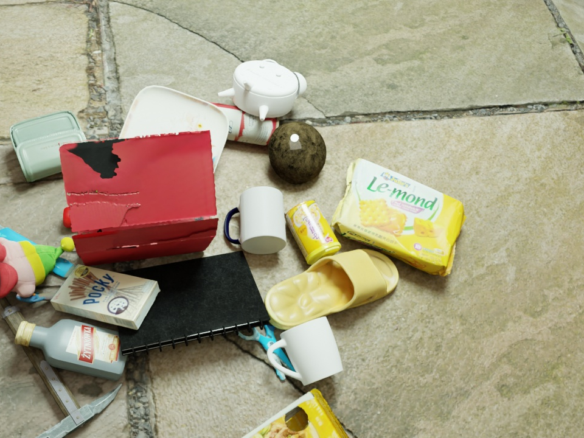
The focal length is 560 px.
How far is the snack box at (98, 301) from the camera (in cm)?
87.8
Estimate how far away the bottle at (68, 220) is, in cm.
96.8
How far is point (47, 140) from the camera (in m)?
0.967
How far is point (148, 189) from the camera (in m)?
0.774
